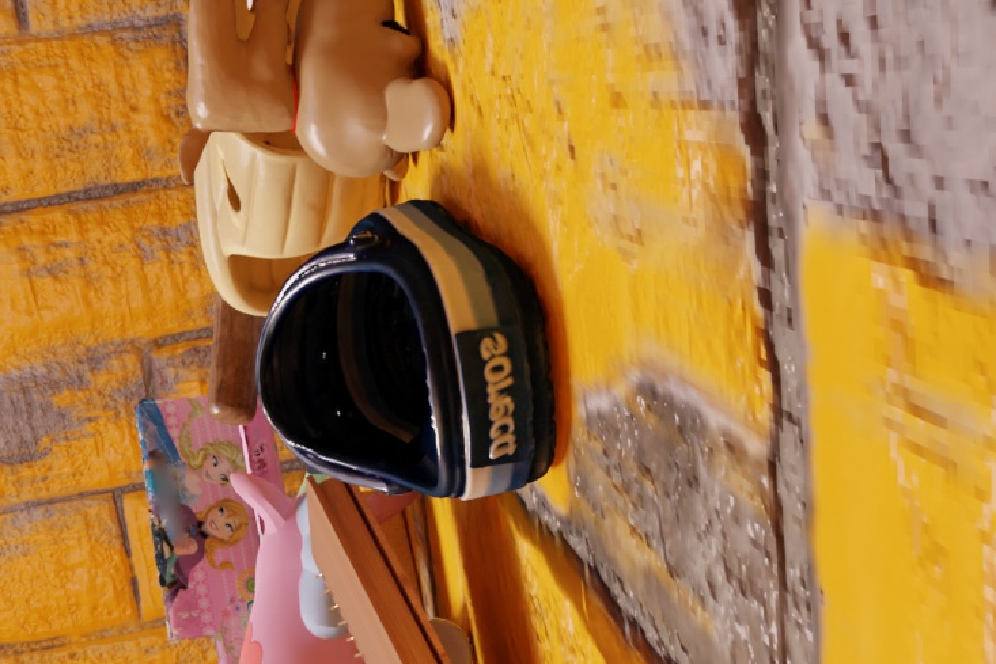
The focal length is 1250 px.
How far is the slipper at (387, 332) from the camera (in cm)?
49.1
